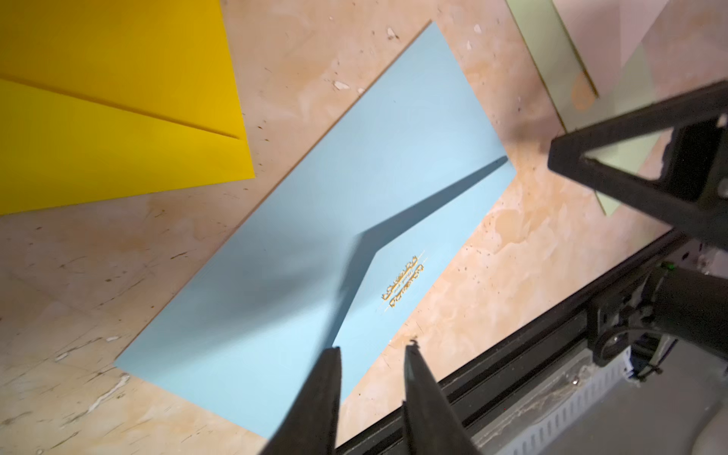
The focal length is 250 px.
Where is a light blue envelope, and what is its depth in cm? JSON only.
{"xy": [393, 190], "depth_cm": 14.9}
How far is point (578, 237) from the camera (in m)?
0.224
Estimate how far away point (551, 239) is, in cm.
21.1
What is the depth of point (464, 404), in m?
0.197
